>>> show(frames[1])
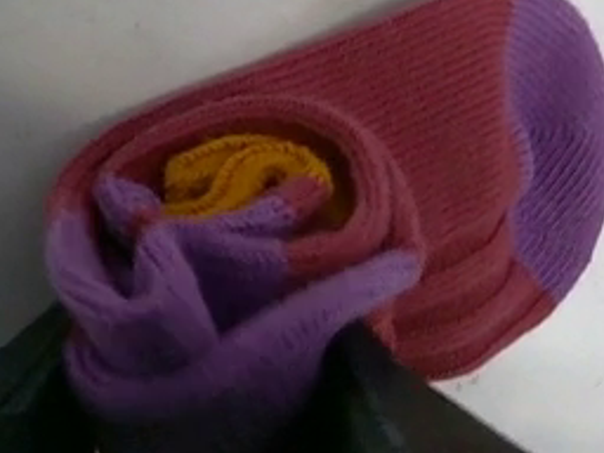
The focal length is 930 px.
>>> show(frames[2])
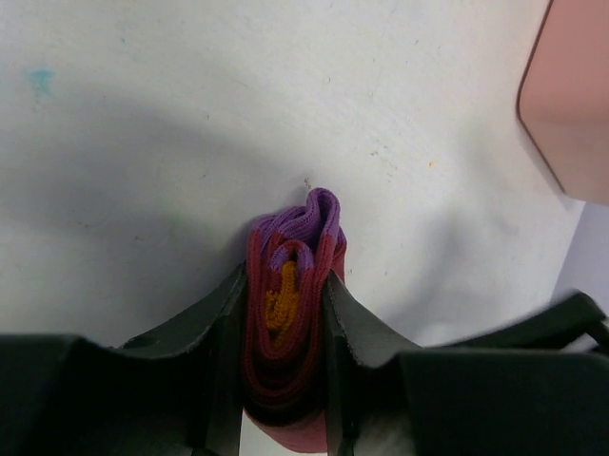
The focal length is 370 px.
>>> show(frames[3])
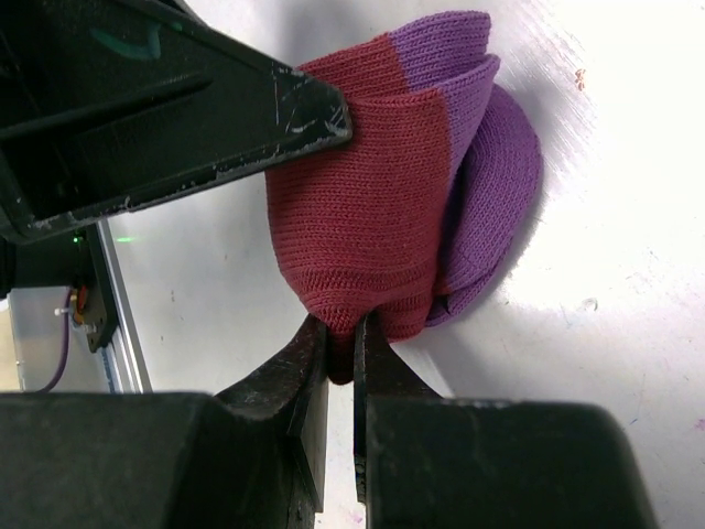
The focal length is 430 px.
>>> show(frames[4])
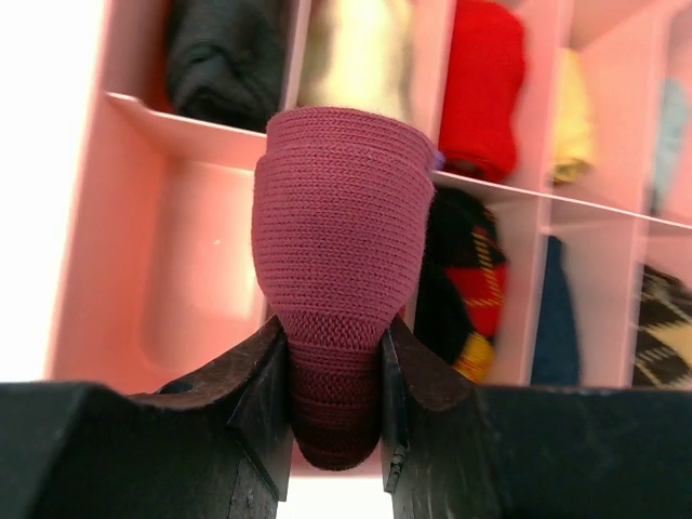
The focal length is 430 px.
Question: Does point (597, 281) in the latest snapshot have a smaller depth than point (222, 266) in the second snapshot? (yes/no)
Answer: no

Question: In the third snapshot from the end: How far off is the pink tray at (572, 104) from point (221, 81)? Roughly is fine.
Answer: 27 centimetres

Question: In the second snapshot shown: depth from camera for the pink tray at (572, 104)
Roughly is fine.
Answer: 27 centimetres

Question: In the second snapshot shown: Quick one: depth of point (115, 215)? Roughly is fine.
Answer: 12 centimetres

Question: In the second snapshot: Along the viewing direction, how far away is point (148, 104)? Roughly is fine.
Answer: 12 centimetres

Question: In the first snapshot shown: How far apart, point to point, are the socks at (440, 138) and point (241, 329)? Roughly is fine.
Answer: 7 centimetres

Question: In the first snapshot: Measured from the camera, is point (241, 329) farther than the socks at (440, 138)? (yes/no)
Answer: no

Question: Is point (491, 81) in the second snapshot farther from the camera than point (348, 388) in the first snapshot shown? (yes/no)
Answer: yes

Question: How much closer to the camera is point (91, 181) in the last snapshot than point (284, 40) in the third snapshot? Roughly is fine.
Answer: 7 centimetres

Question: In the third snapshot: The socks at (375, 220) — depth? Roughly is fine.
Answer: 12 centimetres

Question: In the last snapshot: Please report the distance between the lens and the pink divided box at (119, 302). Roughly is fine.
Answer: 18 centimetres

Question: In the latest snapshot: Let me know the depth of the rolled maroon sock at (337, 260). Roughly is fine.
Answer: 10 centimetres

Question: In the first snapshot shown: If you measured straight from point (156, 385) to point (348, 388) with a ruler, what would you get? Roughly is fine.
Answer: 3 centimetres

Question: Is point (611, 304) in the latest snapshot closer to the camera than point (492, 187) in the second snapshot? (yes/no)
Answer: yes

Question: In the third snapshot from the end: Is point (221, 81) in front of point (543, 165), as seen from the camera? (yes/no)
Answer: yes

